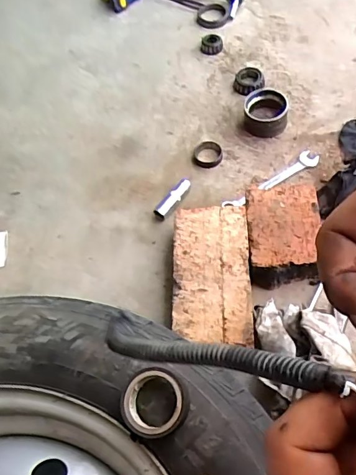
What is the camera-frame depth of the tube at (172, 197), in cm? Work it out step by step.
Edges: (189, 180), (157, 217)
True span across the line of sight ≈ 8.0 cm
Apparent span = √((189 - 157)² + (217 - 180)²) = 49 px
Focal length ≈ 440 px
Depth = focal length · true span / apparent span = 440 · 8.0 / 49 = 71.8 cm
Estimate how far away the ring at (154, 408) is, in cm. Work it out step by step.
Edges: (154, 367), (154, 439)
True span across the line of sight ≈ 6.2 cm
Apparent span = 439 - 367 = 72 px
Depth = focal length · true span / apparent span = 440 · 6.2 / 72 = 37.9 cm
